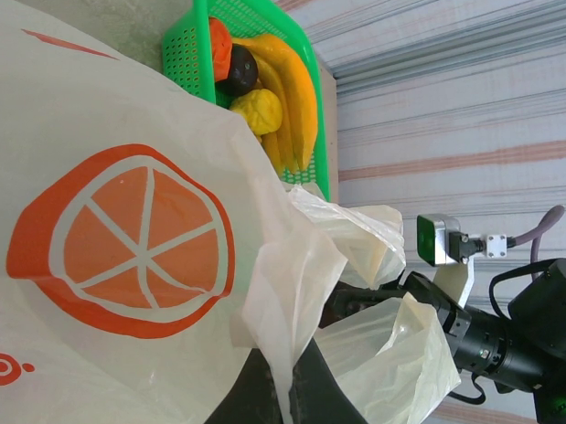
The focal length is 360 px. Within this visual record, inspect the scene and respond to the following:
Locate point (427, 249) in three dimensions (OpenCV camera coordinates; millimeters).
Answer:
(129, 34, 319)

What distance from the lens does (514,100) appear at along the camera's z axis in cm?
73.8

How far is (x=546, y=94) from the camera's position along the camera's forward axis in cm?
71.2

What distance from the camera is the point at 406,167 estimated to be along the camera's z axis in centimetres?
83.5

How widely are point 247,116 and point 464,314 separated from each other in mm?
336

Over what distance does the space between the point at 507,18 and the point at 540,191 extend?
35.7 cm

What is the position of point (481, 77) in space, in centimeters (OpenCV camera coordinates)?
(43.2, -29.3, 77.2)

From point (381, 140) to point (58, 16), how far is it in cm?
71.3

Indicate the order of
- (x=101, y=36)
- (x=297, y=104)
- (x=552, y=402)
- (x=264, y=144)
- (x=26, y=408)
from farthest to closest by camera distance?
(x=264, y=144) → (x=297, y=104) → (x=101, y=36) → (x=552, y=402) → (x=26, y=408)

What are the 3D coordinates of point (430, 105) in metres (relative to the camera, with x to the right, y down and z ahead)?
(0.340, -0.246, 0.821)

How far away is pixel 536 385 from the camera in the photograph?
31.0 centimetres

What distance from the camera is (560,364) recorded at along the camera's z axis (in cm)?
29.8

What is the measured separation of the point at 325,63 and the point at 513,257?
601 mm

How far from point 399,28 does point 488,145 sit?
31.4 cm

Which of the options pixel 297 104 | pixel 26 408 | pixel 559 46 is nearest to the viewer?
pixel 26 408

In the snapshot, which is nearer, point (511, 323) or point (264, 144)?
point (511, 323)

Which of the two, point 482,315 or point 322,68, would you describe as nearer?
point 482,315

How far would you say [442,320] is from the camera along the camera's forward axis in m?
0.282

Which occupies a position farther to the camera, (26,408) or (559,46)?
(559,46)

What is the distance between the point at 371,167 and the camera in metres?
0.877

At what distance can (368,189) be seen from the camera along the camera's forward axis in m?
0.876

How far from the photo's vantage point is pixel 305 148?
485 millimetres

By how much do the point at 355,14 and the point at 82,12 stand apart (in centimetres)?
54.6
